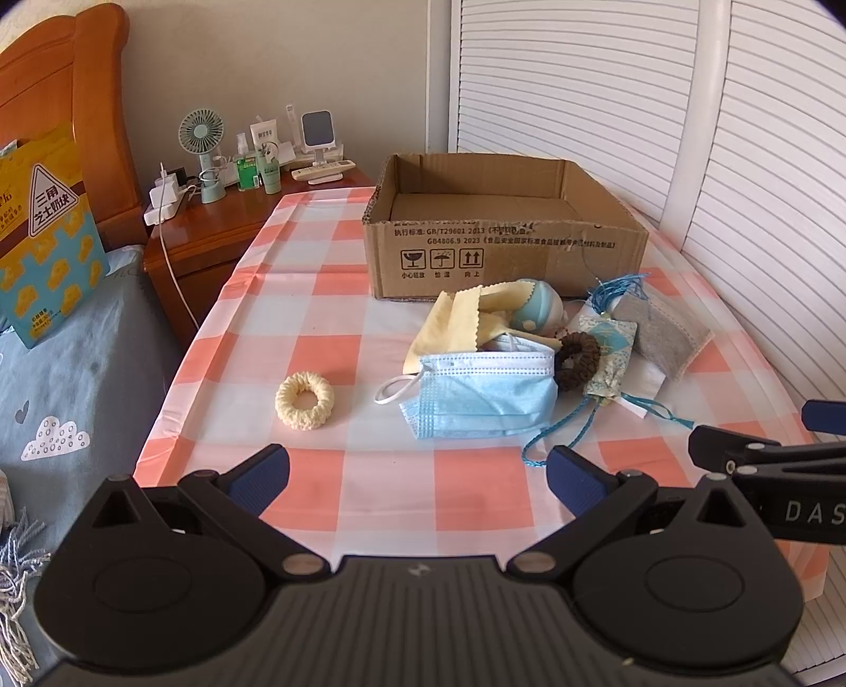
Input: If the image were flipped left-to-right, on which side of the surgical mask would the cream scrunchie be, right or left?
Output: right
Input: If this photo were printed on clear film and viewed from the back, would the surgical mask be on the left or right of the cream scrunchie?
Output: left
